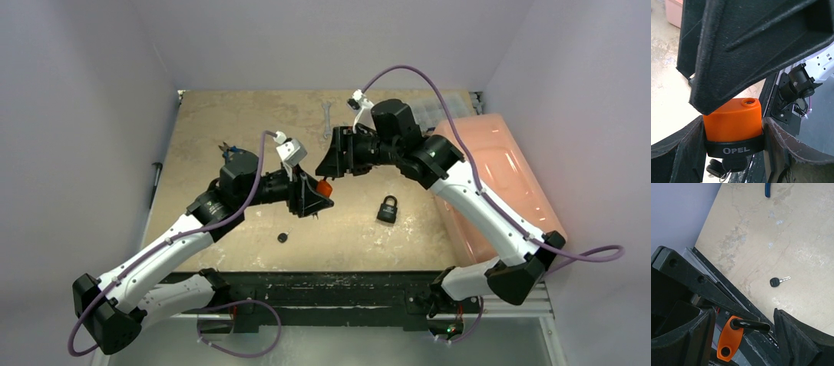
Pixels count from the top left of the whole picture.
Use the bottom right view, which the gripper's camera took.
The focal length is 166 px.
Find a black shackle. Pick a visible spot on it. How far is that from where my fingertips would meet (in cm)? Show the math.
Where the fingertips would meet: pixel (744, 306), depth ≈ 14.8 cm
Black shackle: pixel (752, 326), depth ≈ 14.9 cm
Forward = object depth − fingertip depth = 14.9 − 14.8 = 0.1 cm
Right of the fingertips ≈ 0.7 cm
Down from the fingertips ≈ 1.8 cm
Distance = √(forward² + right² + down²) = √(0.1² + 0.7² + 1.8²) = 1.9 cm
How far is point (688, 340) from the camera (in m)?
0.075
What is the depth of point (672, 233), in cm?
66.8
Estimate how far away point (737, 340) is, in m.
0.158
